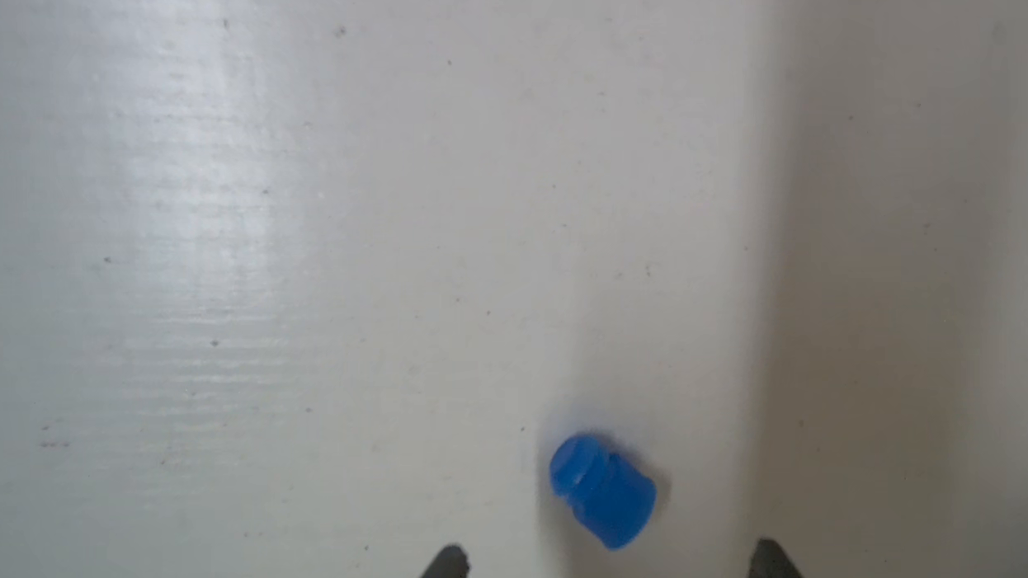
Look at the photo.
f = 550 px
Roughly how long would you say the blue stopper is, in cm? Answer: 2.5 centimetres.
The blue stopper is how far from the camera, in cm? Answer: 12.2 centimetres.
